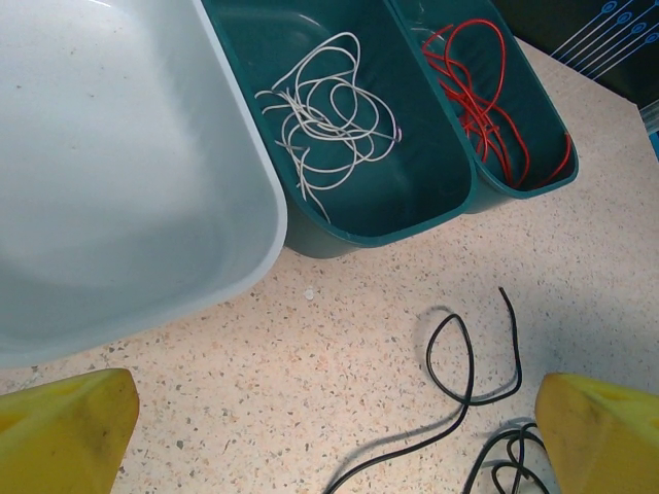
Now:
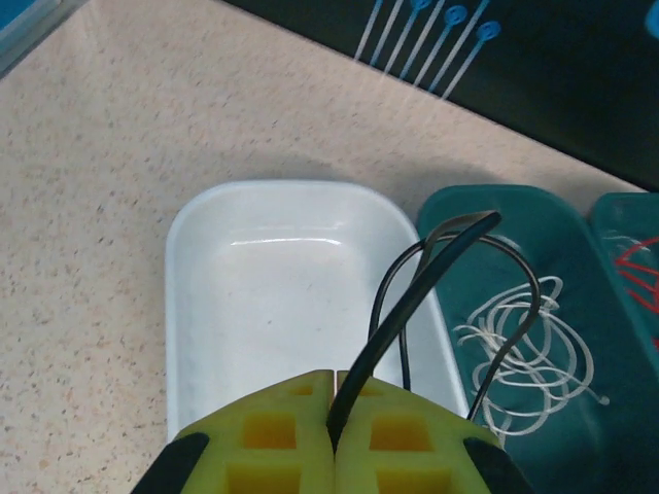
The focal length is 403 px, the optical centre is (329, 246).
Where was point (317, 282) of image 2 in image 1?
[84, 48]
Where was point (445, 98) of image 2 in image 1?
out of view
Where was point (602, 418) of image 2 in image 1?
[406, 167]
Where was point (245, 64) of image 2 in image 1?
out of view
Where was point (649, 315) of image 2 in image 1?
[446, 95]
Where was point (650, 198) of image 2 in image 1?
out of view
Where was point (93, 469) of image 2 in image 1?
out of view
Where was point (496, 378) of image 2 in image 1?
[308, 143]
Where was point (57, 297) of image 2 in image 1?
out of view
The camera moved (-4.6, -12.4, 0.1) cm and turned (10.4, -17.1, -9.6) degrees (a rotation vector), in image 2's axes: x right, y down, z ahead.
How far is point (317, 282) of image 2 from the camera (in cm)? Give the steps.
In image 1: (84, 48)
Lens distortion: small
Without the rotation = (84, 48) rotated by (-10.4, 17.1, 9.6) degrees = (261, 126)
Shift in y = 126 - 282 = -156 px
Pixels from centre = 126 - 246 = -120 px
Depth = (focal length * move down - pixels from centre * move ahead) / shift = (403 * (-12.4) - (-120) * 0.1) / (-156) = (-4997.2 - (-12)) / (-156) = -4985.2 / (-156) = 32.0 cm
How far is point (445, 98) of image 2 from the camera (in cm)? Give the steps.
In image 1: out of view, so can't triangulate
Estimated depth ~ 46.3 cm
